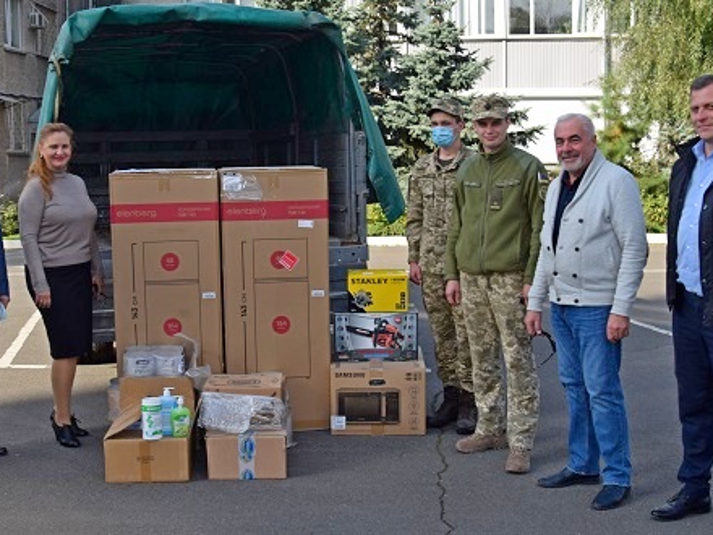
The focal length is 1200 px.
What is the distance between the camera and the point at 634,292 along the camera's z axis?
5.80 metres

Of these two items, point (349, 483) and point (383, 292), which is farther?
point (383, 292)

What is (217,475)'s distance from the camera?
6.57 metres

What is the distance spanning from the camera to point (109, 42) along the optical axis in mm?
9493

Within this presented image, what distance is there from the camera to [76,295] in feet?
23.7

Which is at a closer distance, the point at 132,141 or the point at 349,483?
the point at 349,483

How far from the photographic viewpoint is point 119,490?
250 inches

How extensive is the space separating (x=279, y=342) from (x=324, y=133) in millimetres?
2440

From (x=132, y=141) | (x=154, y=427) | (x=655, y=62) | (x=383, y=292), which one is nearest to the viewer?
(x=154, y=427)

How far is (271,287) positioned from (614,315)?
8.26 feet

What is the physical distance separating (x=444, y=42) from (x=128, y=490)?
63.9ft

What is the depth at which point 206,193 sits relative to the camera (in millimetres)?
7487

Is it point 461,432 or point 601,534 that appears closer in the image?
point 601,534

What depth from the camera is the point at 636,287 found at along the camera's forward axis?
582 centimetres

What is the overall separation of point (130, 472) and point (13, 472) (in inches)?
28.6

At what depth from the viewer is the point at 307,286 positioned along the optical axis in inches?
300

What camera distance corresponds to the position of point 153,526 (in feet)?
18.8

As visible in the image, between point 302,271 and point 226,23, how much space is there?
2.08 m

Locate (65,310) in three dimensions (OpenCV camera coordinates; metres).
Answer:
(-1.76, 0.26, 7.19)

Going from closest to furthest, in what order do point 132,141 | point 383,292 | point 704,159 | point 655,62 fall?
point 704,159 → point 383,292 → point 132,141 → point 655,62

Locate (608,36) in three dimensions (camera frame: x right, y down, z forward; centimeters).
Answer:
(513, -471, 2485)

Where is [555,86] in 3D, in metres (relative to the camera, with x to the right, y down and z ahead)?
(4.96, -4.52, 30.41)

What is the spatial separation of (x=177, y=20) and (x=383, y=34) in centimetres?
1764
